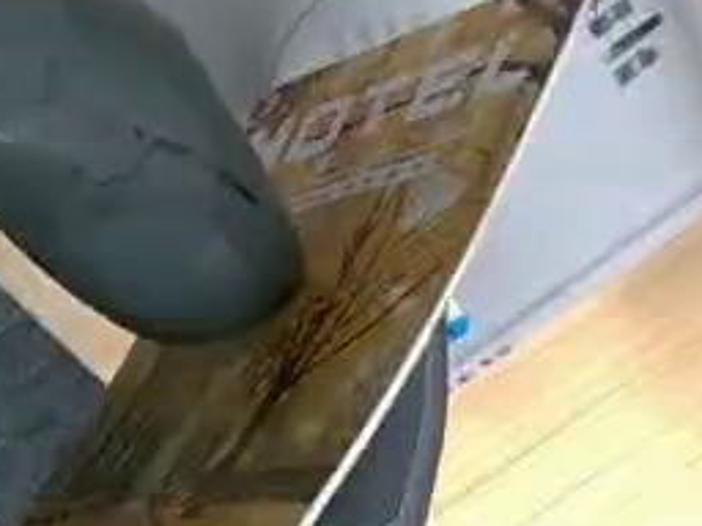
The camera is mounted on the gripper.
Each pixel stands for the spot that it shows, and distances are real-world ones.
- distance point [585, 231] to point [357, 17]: 2 in.
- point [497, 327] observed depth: 7 in.
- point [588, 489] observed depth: 10 in.
